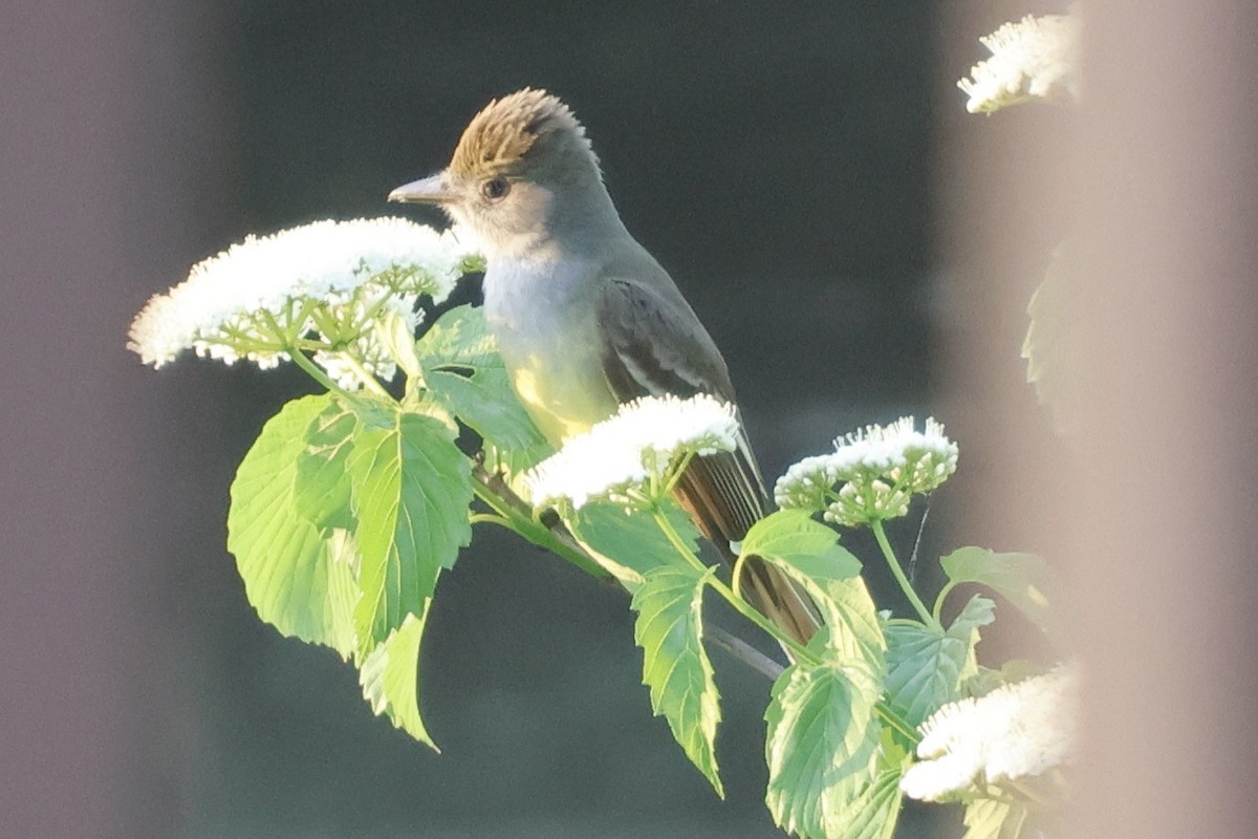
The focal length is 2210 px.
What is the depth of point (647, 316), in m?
0.79
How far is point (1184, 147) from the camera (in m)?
0.40
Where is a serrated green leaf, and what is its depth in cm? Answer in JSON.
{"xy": [288, 540], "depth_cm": 56.9}
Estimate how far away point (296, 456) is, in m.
0.55
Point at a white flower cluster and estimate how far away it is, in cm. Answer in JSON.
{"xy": [301, 294], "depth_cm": 52.7}
